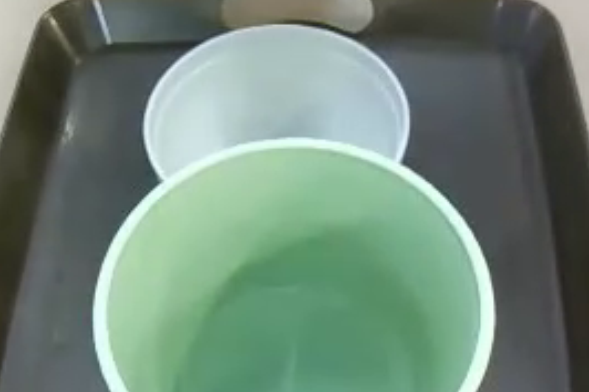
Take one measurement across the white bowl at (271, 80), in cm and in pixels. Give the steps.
Physical size ≈ 11.3 cm
Opposite edges: (146, 107), (402, 87)
Size in pixels = √((402 − 146)² + (107 − 87)²) = 257 px
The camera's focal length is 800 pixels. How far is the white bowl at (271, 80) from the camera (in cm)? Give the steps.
Depth = focal length × physical size ÷ size in pixels = 800 × 11.3 ÷ 257 = 35.2 cm
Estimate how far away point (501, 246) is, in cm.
35.6
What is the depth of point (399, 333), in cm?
22.9
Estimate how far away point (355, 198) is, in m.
0.197
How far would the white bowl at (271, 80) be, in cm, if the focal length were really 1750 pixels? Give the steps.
Depth = focal length × physical size ÷ size in pixels = 1750 × 11.3 ÷ 257 = 76.9 cm
